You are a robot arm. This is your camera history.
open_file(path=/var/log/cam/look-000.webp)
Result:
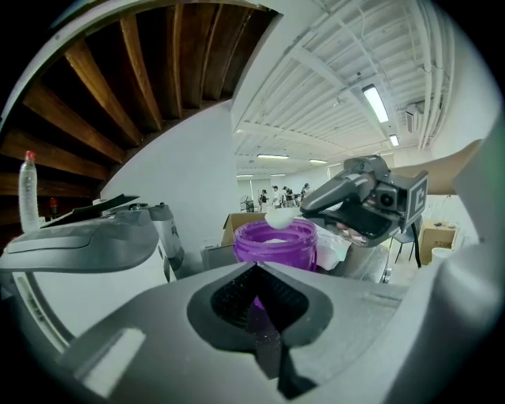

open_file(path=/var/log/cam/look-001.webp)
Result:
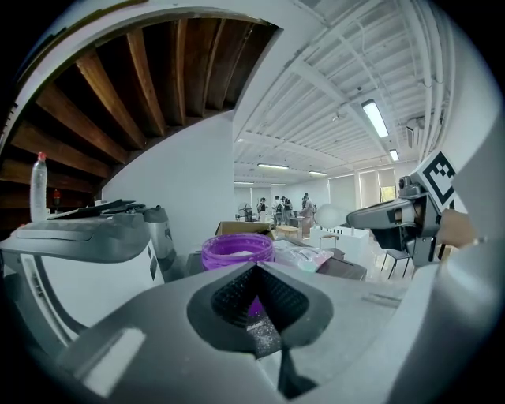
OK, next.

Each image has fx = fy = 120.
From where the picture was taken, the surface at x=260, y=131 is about 2277 mm away.
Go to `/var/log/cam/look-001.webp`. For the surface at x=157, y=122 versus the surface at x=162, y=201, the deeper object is the surface at x=162, y=201.
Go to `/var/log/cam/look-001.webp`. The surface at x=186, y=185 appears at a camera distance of 1294 mm.
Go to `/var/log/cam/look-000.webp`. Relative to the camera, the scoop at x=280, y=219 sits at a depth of 170 mm.
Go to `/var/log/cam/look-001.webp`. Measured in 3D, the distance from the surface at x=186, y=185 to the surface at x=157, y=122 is 745 mm.
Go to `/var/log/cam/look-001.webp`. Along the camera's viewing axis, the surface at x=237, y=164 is 3779 mm out.
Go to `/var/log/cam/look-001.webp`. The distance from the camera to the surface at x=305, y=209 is 4564 mm.
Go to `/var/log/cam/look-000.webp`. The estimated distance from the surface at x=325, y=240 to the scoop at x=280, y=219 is 247 mm.
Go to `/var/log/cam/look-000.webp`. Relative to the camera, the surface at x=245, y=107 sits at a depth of 1436 mm.
